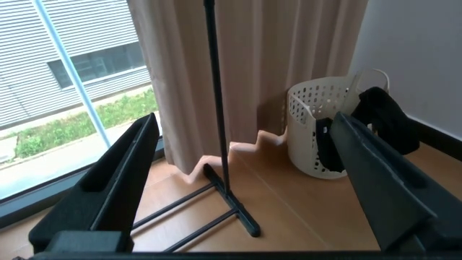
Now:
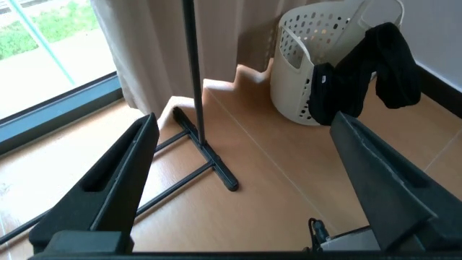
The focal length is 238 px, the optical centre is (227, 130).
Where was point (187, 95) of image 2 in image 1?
[215, 154]
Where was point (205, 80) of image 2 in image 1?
[231, 143]
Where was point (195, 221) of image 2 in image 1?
out of view
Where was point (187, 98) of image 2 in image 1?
[215, 157]
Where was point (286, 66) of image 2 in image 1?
[296, 124]
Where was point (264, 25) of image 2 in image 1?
[277, 96]
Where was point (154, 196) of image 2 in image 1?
[183, 239]
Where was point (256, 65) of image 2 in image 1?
[274, 129]
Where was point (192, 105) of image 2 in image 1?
[219, 162]
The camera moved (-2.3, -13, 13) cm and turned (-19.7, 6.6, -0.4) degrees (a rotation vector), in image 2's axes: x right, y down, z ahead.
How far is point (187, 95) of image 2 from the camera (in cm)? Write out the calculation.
Match in image 1: (215, 154)
Lens distortion: small
Corrected for the turn = (215, 154) rotated by (19.7, -6.6, 0.4) degrees = (186, 70)
Parallax in y = 70 - 95 = -25 px
Pixels from centre = 70 - 130 = -60 px
Depth = (focal length · move down - pixels from centre · move ahead) / parallax = (238 · (-13) - (-60) · 13) / (-25) = (-3094 - (-780)) / (-25) = -2314 / (-25) = 92.6 cm
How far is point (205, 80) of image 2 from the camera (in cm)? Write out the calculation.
Match in image 1: (231, 143)
Lens distortion: small
Corrected for the turn = (231, 143) rotated by (19.7, -6.6, 0.4) degrees = (203, 59)
Parallax in y = 59 - 80 = -21 px
Pixels from centre = 59 - 130 = -71 px
Depth = (focal length · move down - pixels from centre · move ahead) / parallax = (238 · (-13) - (-71) · 13) / (-21) = (-3094 - (-923)) / (-21) = -2171 / (-21) = 103.4 cm
